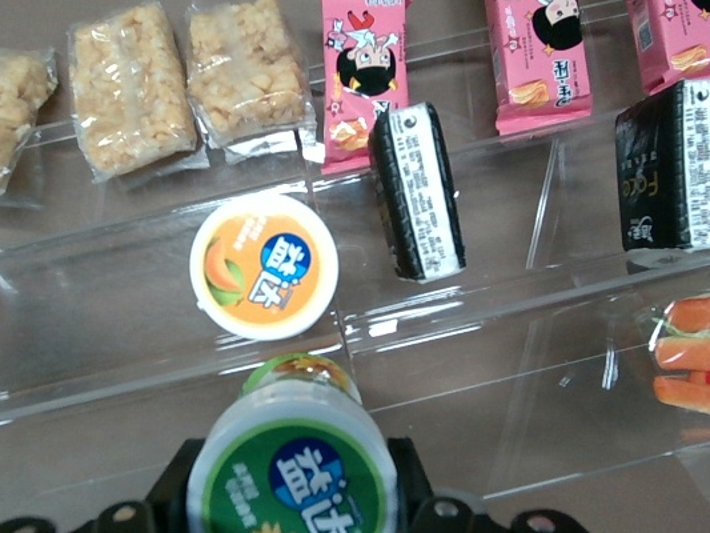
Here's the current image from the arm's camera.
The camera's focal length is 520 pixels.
How far away does the spot at pixel <636, 491> sit from the point where this was shot? Answer: 14.6 in, roughly.
The orange-lidded bottle at <264, 268> — depth? Answer: Somewhere near 7.3 in.
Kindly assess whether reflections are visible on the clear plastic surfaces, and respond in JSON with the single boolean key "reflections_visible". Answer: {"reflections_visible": true}
Let me know the depth of the spot at pixel <15, 336>. Answer: Roughly 13.5 in.
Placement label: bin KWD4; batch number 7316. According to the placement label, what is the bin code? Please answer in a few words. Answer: KWD4
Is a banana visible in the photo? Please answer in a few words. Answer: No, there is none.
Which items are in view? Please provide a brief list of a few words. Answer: Wrapped puffed snacks, pink packets, black packets, round-lidded containers, orange items in clear wrap
What's the camera's distance to the green gum at <292, 499>? Answer: I'd say 4.7 in.
